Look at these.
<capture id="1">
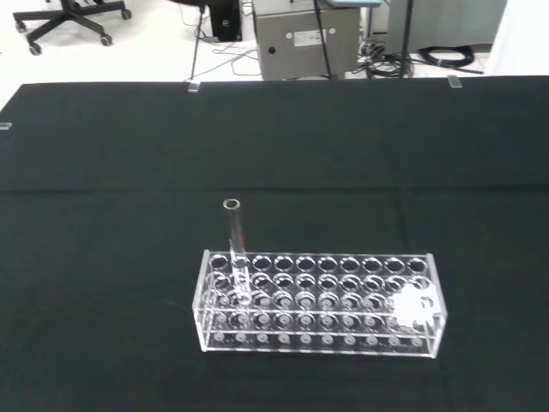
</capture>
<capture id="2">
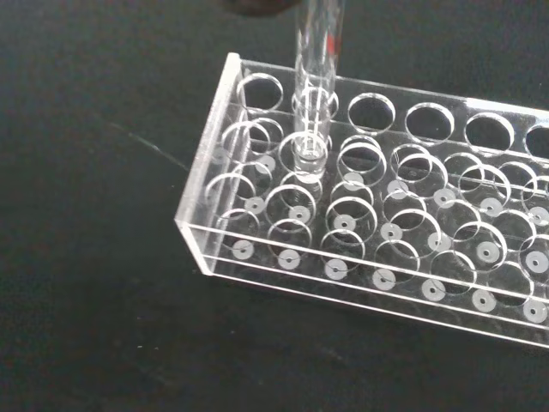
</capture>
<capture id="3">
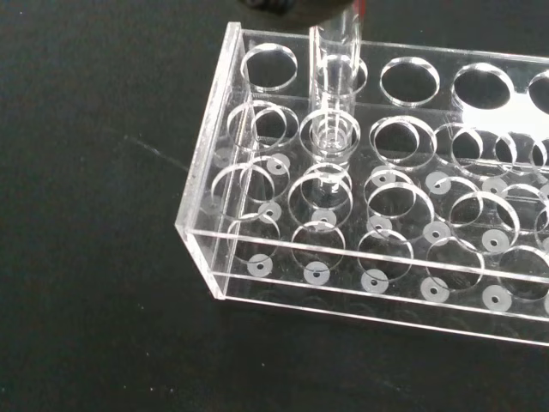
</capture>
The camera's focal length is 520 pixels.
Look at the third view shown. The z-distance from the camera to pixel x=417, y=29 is 28.2 centimetres.
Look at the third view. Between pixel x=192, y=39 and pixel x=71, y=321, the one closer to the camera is pixel x=71, y=321.
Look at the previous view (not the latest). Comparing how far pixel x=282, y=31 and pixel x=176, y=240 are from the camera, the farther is pixel x=282, y=31.
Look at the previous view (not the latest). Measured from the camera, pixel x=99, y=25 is 33.3 centimetres away.
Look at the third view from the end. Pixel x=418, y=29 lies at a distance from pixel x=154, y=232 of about 206.2 centimetres.
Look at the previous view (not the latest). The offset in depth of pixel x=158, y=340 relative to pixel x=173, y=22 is -8.0 centimetres.
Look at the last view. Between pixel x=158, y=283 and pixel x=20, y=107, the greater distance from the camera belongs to pixel x=20, y=107.
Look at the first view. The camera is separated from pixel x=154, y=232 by 72.0 centimetres.
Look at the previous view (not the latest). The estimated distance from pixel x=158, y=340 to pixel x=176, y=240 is 5.1 centimetres.
